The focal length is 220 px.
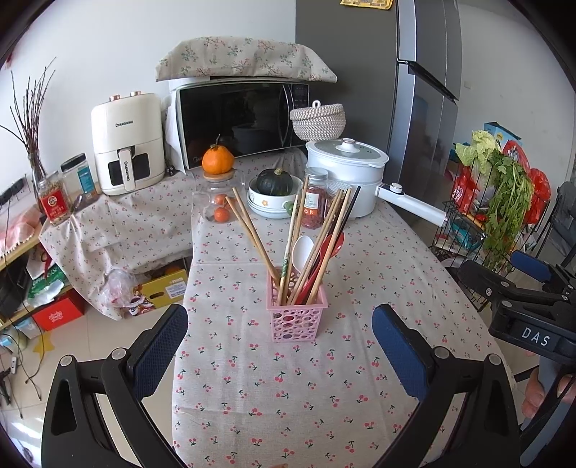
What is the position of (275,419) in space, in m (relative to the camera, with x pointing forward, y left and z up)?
(0.225, 0.008, -0.236)

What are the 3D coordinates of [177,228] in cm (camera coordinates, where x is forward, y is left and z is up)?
(67.7, 34.5, 4.7)

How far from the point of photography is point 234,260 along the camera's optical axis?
1.540ft

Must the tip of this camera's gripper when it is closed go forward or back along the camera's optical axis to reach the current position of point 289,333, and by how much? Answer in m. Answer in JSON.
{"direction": "forward", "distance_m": 0.183}

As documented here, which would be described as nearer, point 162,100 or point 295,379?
point 295,379

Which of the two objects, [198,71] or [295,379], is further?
[198,71]

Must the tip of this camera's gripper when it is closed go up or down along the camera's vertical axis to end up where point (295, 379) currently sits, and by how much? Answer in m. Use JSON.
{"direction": "down", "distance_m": 0.163}

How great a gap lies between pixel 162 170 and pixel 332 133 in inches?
21.15

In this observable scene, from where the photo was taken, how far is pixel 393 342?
8.4 cm

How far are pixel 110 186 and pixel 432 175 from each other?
4.876 feet

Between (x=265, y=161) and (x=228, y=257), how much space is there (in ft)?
1.472

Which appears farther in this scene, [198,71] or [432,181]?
[432,181]

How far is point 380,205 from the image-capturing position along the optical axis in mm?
677

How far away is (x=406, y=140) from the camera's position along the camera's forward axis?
0.618 metres

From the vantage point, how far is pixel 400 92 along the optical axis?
54.1 centimetres

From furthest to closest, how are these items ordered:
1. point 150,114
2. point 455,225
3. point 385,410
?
point 455,225, point 150,114, point 385,410

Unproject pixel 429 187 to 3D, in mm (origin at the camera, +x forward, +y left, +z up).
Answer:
(1052, -863, 322)

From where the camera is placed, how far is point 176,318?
0.094 meters

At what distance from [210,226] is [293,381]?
1.414 feet

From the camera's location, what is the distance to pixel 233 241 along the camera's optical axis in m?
0.520

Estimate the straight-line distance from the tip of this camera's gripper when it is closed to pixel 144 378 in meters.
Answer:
0.089

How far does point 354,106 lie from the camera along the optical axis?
71.8cm

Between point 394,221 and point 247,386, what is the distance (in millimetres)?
588

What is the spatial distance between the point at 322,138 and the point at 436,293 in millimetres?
513

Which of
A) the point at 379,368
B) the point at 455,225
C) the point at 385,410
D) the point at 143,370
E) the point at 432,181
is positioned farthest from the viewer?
the point at 432,181

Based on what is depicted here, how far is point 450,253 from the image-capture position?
1.851ft

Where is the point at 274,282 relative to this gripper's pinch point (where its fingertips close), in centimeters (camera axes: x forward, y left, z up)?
(18.1, 1.0, -2.2)
